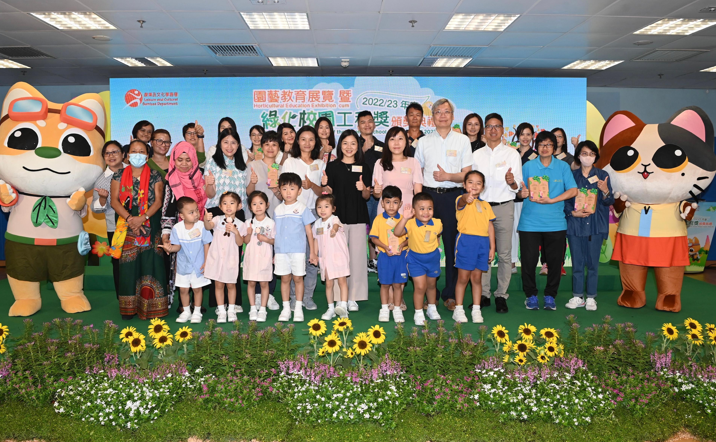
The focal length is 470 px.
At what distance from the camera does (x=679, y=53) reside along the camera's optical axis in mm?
7093

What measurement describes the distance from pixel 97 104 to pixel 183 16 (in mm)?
1628

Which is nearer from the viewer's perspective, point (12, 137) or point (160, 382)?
point (160, 382)

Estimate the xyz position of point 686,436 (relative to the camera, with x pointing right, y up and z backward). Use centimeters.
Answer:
(184, -121, -267)

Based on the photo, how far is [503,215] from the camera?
14.3ft

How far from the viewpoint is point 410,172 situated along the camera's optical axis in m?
4.13

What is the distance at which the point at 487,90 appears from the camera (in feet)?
25.2

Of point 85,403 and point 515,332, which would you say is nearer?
point 85,403

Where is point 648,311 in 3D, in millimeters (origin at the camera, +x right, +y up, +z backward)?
(2820, -874, -4613)

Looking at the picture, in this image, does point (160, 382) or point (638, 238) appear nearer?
point (160, 382)

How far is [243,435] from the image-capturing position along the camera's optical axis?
252 cm

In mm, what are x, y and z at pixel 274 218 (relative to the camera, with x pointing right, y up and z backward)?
(-733, 25, -4117)

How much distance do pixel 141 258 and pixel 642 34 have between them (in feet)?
21.8

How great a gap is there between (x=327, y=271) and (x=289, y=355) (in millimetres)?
1206

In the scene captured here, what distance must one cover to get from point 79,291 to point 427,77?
5775mm

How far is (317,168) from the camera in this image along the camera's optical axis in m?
4.32

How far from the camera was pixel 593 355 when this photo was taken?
2977 millimetres

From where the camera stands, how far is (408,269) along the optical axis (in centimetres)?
404

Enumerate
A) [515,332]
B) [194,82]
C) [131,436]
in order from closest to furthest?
[131,436] < [515,332] < [194,82]

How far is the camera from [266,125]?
300 inches

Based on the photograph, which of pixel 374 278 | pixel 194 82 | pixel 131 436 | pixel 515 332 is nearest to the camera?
pixel 131 436

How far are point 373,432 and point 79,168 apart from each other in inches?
143

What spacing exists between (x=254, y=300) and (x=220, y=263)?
47 centimetres
